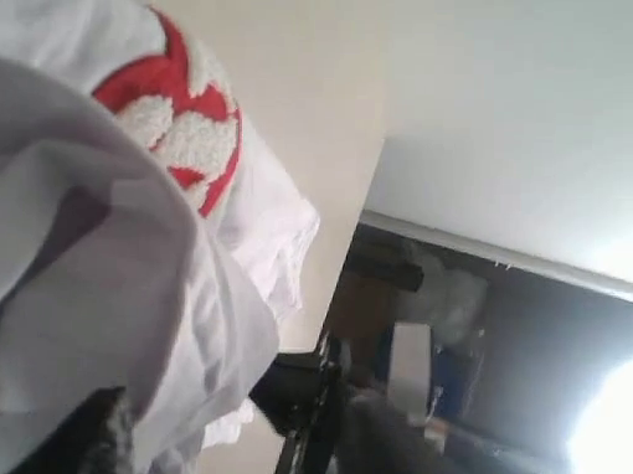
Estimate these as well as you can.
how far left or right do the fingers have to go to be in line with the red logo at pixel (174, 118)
left by 19 millimetres
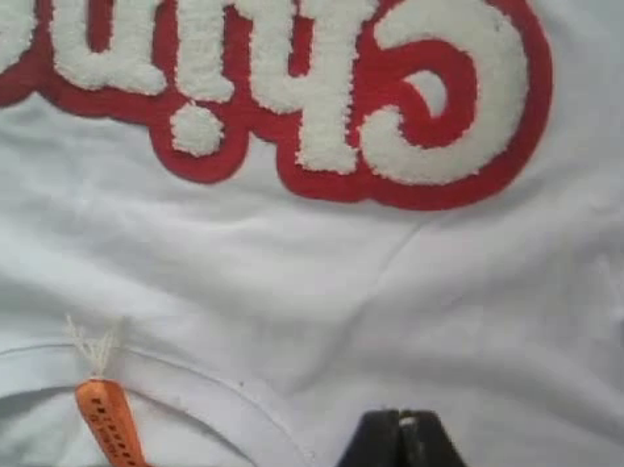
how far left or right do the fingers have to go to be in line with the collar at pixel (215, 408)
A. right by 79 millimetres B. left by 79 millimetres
B
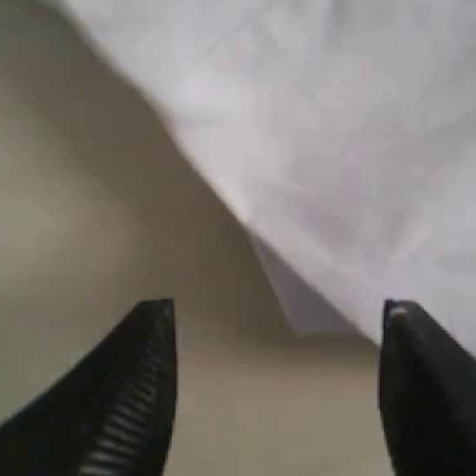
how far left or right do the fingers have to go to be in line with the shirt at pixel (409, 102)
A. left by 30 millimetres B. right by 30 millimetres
B
